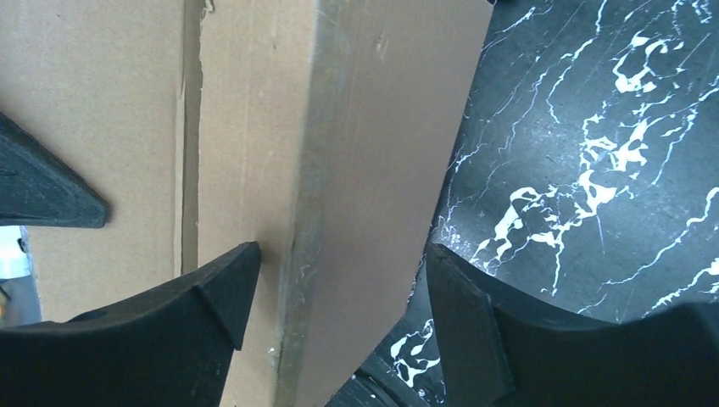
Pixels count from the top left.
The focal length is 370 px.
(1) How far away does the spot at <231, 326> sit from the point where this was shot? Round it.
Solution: 11 cm
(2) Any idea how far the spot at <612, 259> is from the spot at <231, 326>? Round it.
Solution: 29 cm
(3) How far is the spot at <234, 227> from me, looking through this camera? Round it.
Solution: 15 cm
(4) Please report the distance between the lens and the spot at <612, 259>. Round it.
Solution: 28 cm
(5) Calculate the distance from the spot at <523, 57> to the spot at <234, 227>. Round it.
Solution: 27 cm
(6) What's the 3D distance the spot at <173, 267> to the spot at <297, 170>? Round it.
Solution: 9 cm
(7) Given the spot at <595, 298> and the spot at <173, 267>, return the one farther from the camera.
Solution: The spot at <595, 298>
